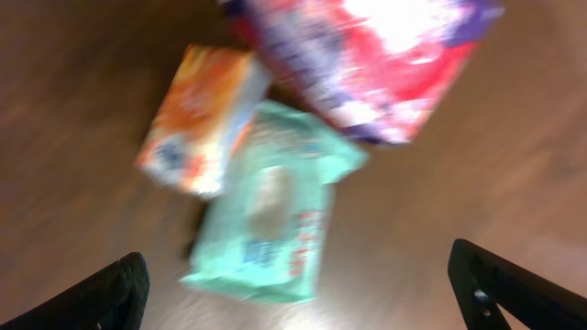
**Determine the axial distance between the fingertips and the teal packet @ (258, 251). Tell me briefly.**
Estimated 0.065 m.

**In the left-right direction, how far is the teal packet @ (258, 251) from the fingers? Tell me briefly.**
0.019 m left.

